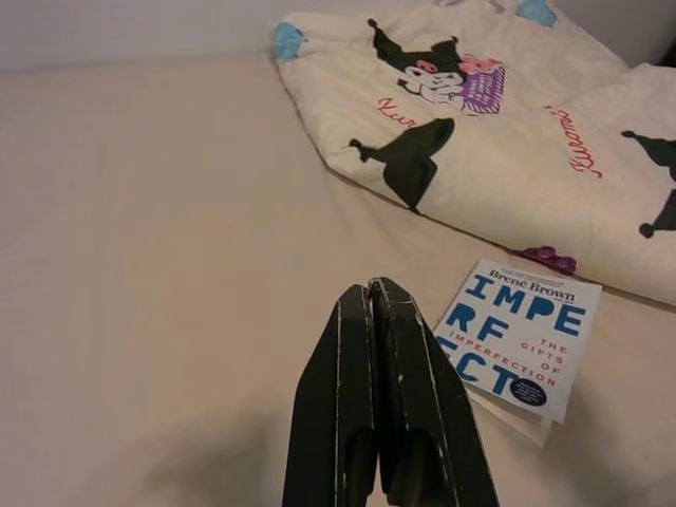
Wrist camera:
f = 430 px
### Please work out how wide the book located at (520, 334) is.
around 14.4 cm

